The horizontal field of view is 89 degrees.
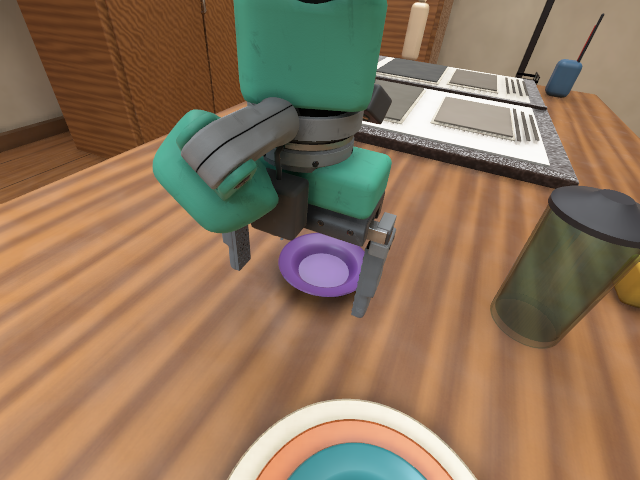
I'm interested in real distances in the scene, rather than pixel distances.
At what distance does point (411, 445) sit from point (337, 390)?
0.068 meters

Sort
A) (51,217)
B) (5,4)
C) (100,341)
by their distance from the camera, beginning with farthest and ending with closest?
(5,4) > (51,217) > (100,341)

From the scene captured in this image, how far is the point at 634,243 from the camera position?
220mm

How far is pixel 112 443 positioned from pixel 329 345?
0.171 meters

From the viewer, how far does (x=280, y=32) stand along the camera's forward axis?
14.4 cm

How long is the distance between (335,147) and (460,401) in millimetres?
224

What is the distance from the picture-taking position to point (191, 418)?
23.7 cm

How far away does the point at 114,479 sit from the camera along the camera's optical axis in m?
0.206

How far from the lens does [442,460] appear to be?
0.213 meters

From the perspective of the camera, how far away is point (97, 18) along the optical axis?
149.5 cm

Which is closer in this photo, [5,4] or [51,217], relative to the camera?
[51,217]

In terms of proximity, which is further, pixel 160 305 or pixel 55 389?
pixel 160 305

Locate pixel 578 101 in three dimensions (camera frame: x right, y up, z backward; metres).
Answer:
(0.873, 0.468, -1.100)

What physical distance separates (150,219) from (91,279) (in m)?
0.108

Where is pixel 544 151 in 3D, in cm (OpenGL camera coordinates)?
(43.9, 17.3, -63.6)

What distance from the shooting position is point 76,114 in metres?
1.928

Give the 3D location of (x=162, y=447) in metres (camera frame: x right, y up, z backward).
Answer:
(-0.107, -0.141, -0.221)

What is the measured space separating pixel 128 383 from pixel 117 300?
0.093 metres

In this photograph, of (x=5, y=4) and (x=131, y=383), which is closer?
(x=131, y=383)

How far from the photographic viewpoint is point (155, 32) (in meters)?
1.738

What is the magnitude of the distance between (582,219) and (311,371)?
0.769 ft

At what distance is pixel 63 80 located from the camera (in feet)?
5.944

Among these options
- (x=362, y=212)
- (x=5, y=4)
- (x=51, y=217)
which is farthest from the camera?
(x=5, y=4)
